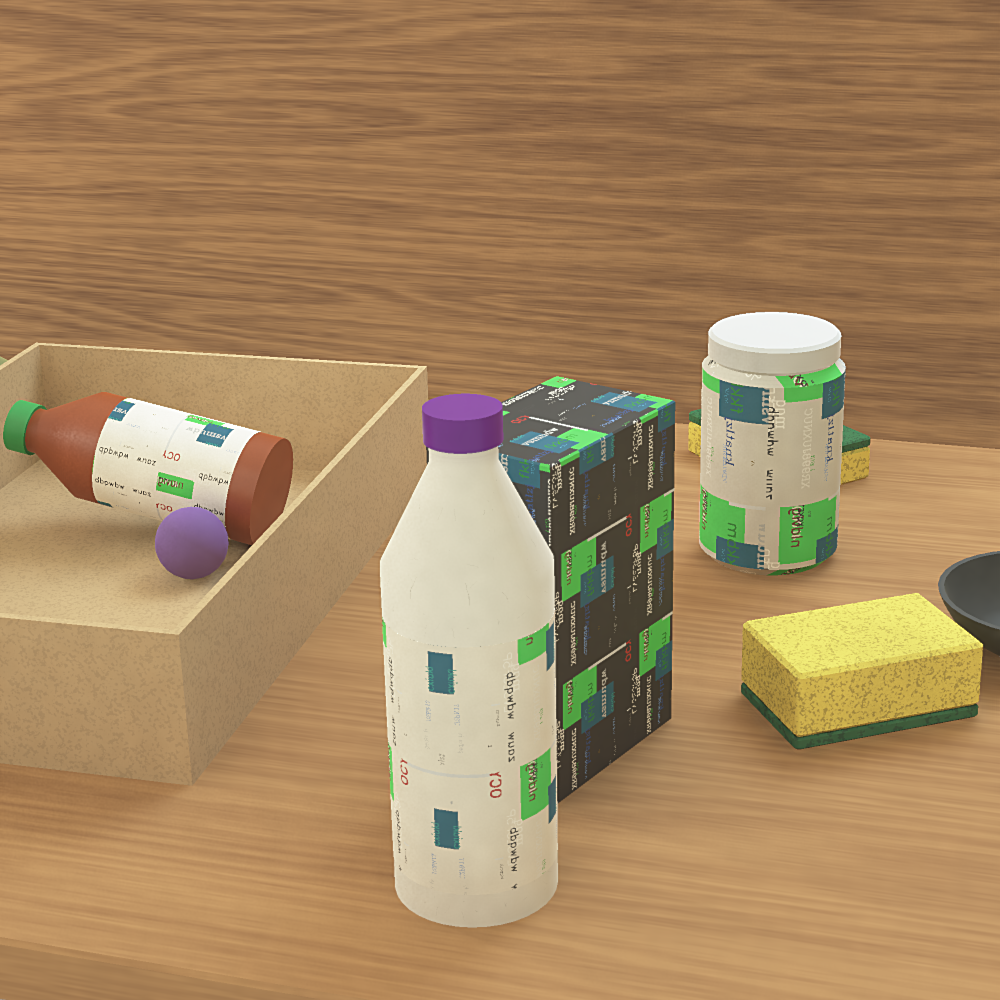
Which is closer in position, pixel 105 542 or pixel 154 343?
pixel 105 542

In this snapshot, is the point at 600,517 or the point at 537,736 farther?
the point at 600,517

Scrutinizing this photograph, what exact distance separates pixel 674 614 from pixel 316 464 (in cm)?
29.7

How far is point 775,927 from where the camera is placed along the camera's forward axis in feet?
2.528

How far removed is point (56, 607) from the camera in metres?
1.054

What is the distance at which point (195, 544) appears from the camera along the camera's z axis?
1.062 m

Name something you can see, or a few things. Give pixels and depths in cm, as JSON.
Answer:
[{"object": "bottle", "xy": [157, 460], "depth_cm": 109.8}, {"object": "ball", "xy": [191, 542], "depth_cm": 106.2}]

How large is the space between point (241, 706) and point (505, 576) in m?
0.253

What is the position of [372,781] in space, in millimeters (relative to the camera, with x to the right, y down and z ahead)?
(-57, 126, 882)

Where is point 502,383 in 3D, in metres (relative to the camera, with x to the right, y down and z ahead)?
(0.002, -0.089, 1.508)

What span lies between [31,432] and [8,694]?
27.8 cm

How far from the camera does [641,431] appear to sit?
851 mm

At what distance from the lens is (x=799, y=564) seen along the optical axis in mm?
1073

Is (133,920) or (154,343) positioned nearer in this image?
(133,920)

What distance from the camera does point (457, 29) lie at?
1.416 m

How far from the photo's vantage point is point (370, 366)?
1199 mm

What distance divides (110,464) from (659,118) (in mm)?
509

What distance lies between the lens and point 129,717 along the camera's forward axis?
877 millimetres
